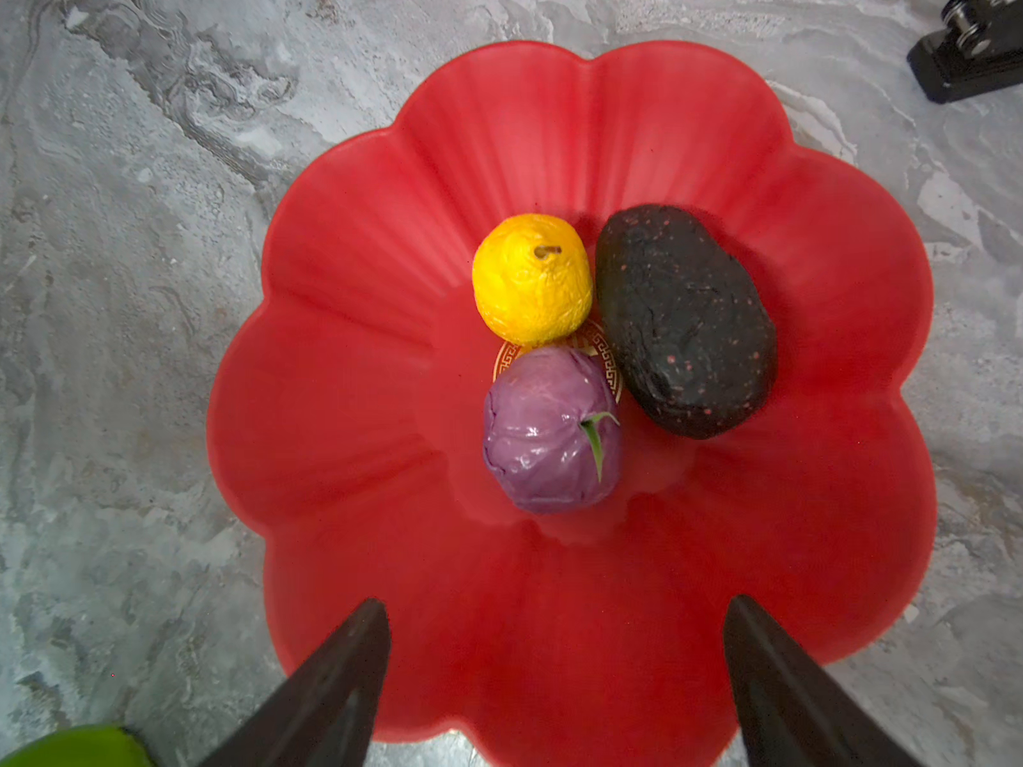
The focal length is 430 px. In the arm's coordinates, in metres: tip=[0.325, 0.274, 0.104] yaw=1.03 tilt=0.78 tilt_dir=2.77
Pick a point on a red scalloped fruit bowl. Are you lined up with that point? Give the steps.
Red scalloped fruit bowl: pixel (368, 232)
Going straight down, the gripper lands at: (581, 575)
Offset right in the picture: about -0.091 m
Offset up in the picture: about 0.139 m
Picture right, in the arm's axes = (cos(yaw), sin(yaw)) = (cos(1.03), sin(1.03)) = (0.515, 0.857)
Picture up, in the arm's axes = (-sin(yaw), cos(yaw)) = (-0.857, 0.515)
Move = offset right * picture right + offset up * picture up = -0.091 * (0.515, 0.857) + 0.139 * (-0.857, 0.515) = (-0.166, -0.006) m
Target = tip + move = (0.325, 0.274) + (-0.166, -0.006) = (0.159, 0.268) m
Length of the move = sqrt((-0.166)^2 + (-0.006)^2) = 0.166 m
Lined up (within 0.02 m)? 0.166 >= 0.02, so no
